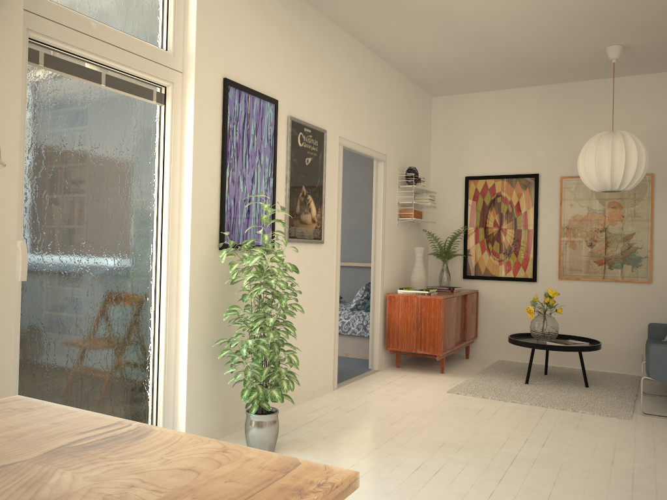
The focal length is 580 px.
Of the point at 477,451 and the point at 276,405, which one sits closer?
the point at 477,451

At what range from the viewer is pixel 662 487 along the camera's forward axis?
282 centimetres

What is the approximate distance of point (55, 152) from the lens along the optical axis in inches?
100

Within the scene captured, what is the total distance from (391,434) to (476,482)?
0.78 meters

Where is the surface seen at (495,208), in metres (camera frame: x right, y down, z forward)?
(1.75, -0.40, 6.23)

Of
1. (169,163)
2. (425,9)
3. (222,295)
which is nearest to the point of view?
(169,163)

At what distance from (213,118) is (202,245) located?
725mm

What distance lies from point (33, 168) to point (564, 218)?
5.01 m

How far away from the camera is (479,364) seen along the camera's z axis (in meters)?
5.86

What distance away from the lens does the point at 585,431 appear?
3.70 metres

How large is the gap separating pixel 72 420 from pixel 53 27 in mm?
1962

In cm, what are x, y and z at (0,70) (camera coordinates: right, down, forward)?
(-127, -67, 220)

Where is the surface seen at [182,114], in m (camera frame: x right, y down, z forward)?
(-0.83, -0.72, 3.18)

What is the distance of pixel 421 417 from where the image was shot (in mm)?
3912

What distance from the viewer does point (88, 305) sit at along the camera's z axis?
2709 millimetres

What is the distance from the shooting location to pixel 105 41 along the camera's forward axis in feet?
8.93

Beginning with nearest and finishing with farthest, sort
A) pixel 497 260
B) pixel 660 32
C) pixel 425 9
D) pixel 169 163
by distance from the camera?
1. pixel 169 163
2. pixel 425 9
3. pixel 660 32
4. pixel 497 260

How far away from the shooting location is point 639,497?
2.69 metres

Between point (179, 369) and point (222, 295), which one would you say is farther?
point (222, 295)

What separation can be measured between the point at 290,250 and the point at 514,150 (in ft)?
10.7

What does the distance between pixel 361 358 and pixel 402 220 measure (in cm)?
149

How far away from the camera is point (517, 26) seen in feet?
14.8
